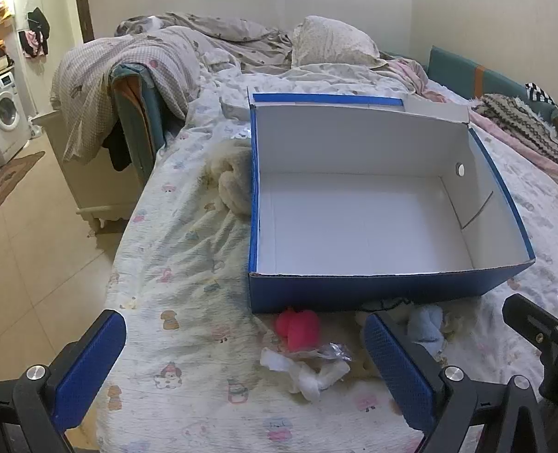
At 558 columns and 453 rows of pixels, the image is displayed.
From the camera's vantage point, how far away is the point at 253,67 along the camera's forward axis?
1182 mm

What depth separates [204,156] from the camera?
549 millimetres

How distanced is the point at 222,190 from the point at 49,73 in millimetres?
3424

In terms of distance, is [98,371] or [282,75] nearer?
[98,371]

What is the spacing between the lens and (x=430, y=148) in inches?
15.53

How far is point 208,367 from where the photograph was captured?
25.8cm

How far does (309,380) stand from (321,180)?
0.291m

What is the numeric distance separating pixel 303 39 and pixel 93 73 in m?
0.930

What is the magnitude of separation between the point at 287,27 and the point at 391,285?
1.753 meters

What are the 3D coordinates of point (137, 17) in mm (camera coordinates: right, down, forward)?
(-605, -964, 915)

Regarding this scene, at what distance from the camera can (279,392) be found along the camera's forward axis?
0.243m

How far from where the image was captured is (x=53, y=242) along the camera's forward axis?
1.011 metres

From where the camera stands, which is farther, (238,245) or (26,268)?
(26,268)

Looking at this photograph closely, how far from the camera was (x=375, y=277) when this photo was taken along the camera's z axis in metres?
0.224

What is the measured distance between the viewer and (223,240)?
39.1cm

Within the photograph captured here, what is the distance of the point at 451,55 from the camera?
1.166 metres

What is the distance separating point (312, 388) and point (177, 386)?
13.1 cm

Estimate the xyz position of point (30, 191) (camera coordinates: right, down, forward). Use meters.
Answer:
(-1.589, -0.233, 1.315)

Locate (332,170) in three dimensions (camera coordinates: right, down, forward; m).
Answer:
(0.084, -0.087, 0.435)

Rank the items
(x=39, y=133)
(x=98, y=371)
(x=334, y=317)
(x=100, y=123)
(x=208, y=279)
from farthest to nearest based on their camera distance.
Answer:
(x=39, y=133) > (x=100, y=123) > (x=208, y=279) > (x=334, y=317) > (x=98, y=371)

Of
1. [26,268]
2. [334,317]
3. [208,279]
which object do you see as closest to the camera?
[334,317]

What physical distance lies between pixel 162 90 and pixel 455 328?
2.239 ft
